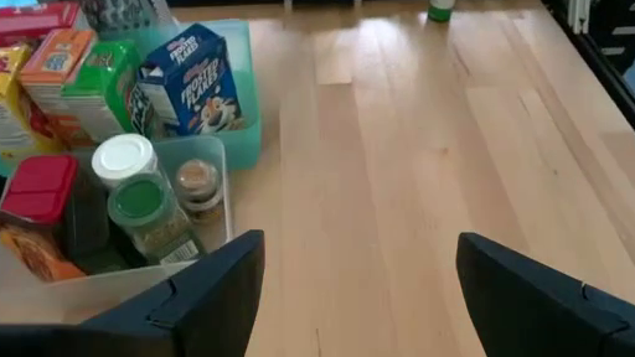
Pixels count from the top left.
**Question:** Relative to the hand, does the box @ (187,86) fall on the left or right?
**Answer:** Left

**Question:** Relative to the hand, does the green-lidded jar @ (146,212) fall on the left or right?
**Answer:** Left

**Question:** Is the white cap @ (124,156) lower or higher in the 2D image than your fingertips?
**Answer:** Higher

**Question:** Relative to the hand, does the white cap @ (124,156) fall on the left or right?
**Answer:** Left

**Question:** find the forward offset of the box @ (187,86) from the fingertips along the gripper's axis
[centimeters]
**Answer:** Roughly 27.0 centimeters

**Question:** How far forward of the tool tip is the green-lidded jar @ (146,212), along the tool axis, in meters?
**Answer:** Roughly 0.156 meters

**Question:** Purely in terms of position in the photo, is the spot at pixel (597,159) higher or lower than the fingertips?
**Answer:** Higher

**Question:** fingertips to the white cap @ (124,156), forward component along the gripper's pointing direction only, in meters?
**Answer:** Roughly 0.193 meters

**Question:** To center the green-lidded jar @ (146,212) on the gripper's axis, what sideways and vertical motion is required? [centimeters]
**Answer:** 13.2 centimeters left, then 6.1 centimeters down

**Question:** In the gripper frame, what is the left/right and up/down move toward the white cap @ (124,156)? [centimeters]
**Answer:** 16.1 centimeters left, then 3.2 centimeters down

